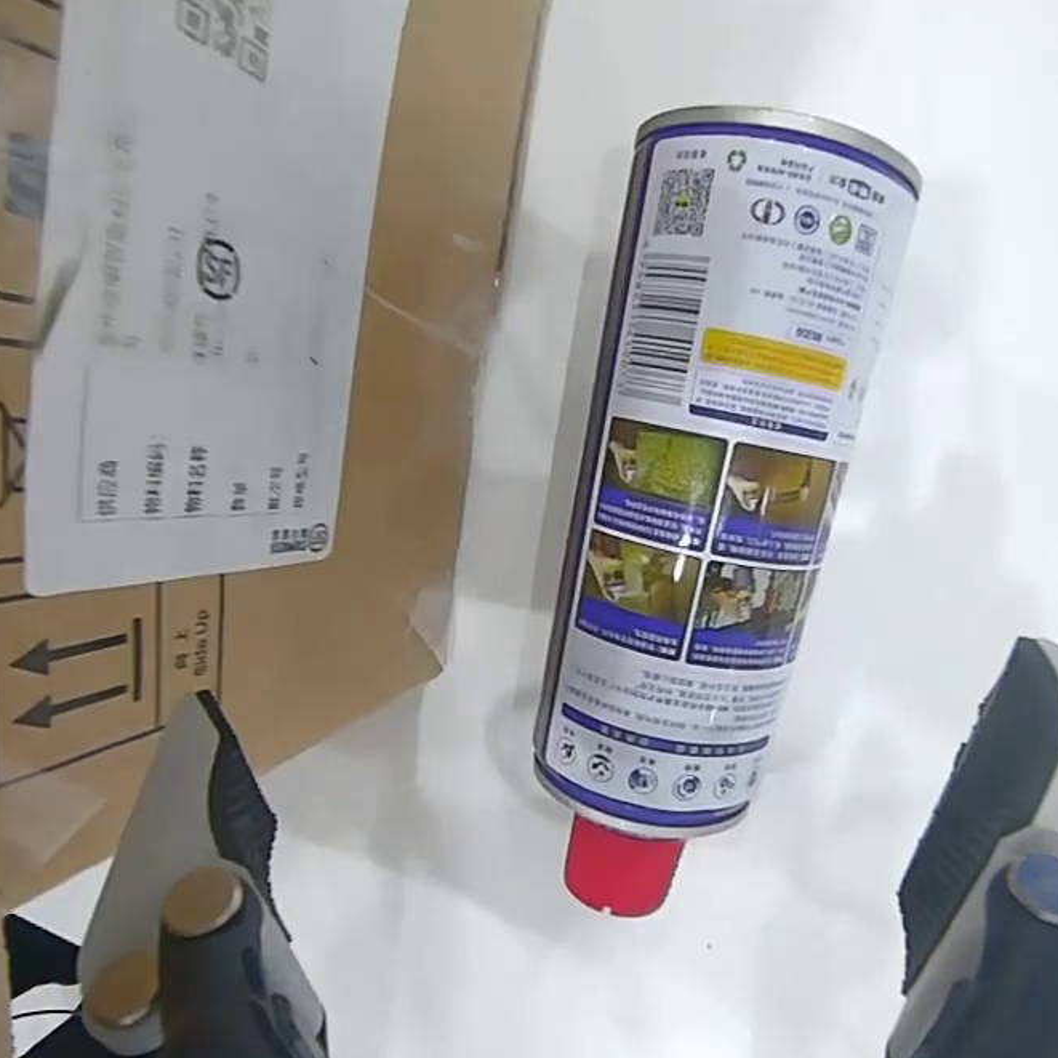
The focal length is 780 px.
the spray can tip-to-tip length (m) ... 0.201
grip width for the spray can (m) ... 0.060
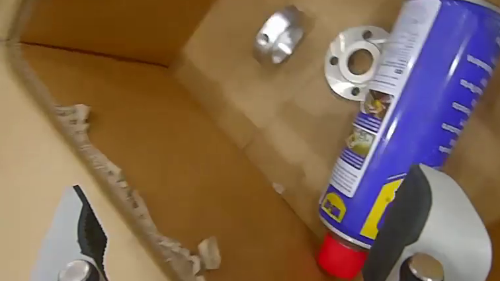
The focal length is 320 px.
the small silver collar tip-to-tip length (m) ... 0.049
grip width for the small silver collar (m) ... 0.032
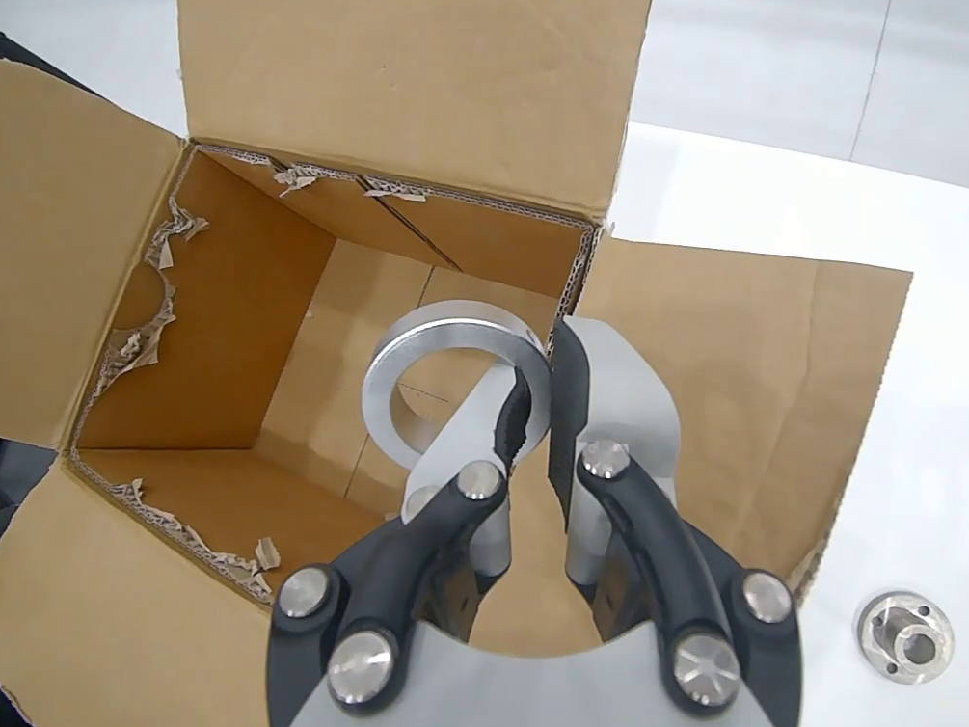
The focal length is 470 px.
grip width for the flange (m) ... 0.060
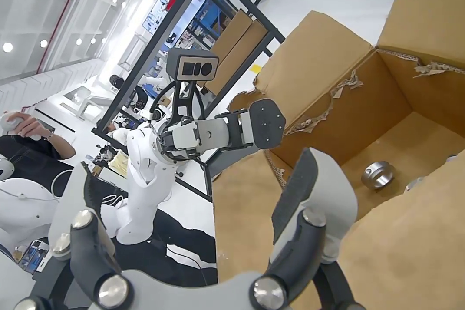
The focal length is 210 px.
grip width for the collar (m) ... 0.051
